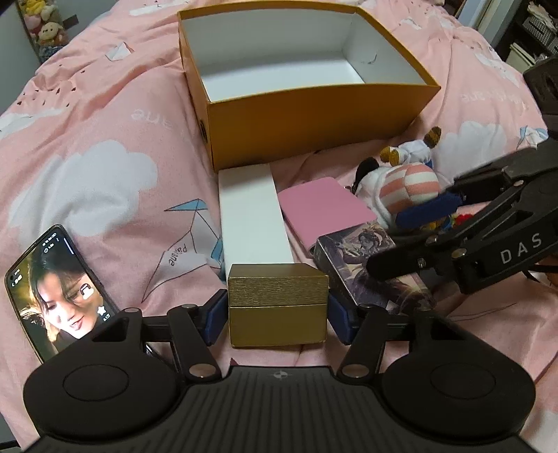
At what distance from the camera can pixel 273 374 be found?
2.41 inches

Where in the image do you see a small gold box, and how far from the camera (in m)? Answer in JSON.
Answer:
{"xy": [278, 306], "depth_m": 0.129}

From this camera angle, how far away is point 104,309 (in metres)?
0.13

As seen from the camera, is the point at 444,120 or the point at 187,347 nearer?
the point at 187,347

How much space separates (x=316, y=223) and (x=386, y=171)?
8.9 cm

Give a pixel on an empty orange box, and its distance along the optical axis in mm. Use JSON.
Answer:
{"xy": [314, 114], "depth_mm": 242}

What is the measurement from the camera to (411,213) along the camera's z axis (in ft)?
0.70

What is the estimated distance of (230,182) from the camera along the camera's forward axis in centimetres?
26.7

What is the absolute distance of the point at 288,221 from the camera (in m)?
0.26

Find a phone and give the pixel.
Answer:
(55,289)

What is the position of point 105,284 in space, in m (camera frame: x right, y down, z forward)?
(-0.113, 0.033, 0.139)

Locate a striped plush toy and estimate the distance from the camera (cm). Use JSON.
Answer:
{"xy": [408, 188], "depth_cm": 20.8}

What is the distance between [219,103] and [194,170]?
0.239ft

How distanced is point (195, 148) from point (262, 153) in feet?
0.24

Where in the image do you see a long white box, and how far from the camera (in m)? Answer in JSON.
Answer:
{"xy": [253, 216], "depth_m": 0.252}

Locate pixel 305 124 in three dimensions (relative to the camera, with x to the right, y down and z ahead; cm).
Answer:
(2.5, -11.3, 25.2)

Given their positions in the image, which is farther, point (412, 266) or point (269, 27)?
point (269, 27)

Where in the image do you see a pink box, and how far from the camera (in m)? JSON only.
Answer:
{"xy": [324, 209], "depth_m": 0.258}

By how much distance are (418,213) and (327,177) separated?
5.09 inches

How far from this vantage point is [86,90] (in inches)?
11.83

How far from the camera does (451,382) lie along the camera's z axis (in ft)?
0.16

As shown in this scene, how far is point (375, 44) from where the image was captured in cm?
31.6

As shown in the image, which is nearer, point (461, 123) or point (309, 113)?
point (309, 113)
